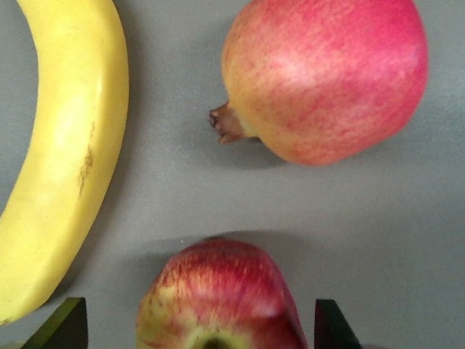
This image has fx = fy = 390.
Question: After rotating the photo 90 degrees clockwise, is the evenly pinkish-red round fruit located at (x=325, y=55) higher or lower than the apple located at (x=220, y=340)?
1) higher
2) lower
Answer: 2)

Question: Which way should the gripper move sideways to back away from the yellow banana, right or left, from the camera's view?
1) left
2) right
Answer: 2)

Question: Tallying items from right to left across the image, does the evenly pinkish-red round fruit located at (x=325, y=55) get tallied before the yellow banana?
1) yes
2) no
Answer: 1)

